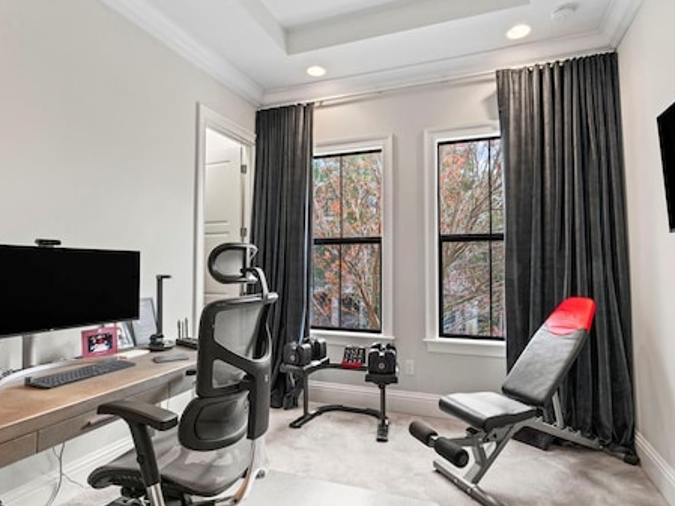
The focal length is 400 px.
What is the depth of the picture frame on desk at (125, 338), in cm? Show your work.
Edge pixels: (122, 322), (126, 350)
True size ≈ 16.6 cm
Size in pixels = sqrt((126 - 122)^2 + (350 - 322)^2) = 28 px
Depth = focal length * true size / size in pixels = 400 * 16.6 / 28 = 237.1 cm
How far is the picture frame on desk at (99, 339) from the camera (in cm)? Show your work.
Edge pixels: (81, 341), (118, 341)
True size ≈ 19.7 cm
Size in pixels = 118 - 81 = 37 px
Depth = focal length * true size / size in pixels = 400 * 19.7 / 37 = 213.0 cm
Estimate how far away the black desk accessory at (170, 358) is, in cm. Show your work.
Edge pixels: (151, 359), (188, 355)
True size ≈ 19.5 cm
Size in pixels = sqrt((188 - 151)^2 + (359 - 355)^2) = 37 px
Depth = focal length * true size / size in pixels = 400 * 19.5 / 37 = 210.8 cm
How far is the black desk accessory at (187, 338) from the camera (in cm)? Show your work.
Edge pixels: (187, 317), (187, 348)
True size ≈ 22.6 cm
Size in pixels = 348 - 317 = 31 px
Depth = focal length * true size / size in pixels = 400 * 22.6 / 31 = 291.6 cm
